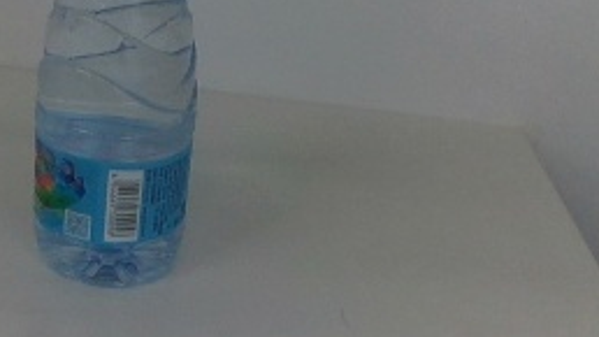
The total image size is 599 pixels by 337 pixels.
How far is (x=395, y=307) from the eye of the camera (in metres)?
0.473

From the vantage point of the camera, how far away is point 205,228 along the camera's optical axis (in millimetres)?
510

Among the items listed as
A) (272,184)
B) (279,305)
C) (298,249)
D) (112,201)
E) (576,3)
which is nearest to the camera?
(112,201)

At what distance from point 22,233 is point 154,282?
0.070 metres

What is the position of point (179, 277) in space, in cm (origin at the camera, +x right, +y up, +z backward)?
(-5.3, -4.9, -46.6)

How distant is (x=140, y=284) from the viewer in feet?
1.489

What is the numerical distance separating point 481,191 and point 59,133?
0.887 feet

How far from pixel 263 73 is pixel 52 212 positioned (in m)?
0.243

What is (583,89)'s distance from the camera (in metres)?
0.671

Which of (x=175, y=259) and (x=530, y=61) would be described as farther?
(x=530, y=61)

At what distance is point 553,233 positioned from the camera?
0.566m

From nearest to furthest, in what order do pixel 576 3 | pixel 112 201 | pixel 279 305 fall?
pixel 112 201 → pixel 279 305 → pixel 576 3

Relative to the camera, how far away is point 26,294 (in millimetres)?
434

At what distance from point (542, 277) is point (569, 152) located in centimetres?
19.1

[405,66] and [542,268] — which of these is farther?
[405,66]

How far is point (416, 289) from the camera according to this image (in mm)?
491

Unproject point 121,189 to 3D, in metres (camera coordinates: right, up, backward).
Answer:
(-0.073, -0.009, -0.428)

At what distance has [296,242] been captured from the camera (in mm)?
513

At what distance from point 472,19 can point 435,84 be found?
4.6cm

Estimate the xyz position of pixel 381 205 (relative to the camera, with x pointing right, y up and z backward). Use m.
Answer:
(0.044, -0.020, -0.563)

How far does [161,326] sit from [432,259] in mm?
154

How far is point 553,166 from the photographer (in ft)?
2.280

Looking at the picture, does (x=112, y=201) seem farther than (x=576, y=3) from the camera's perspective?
No
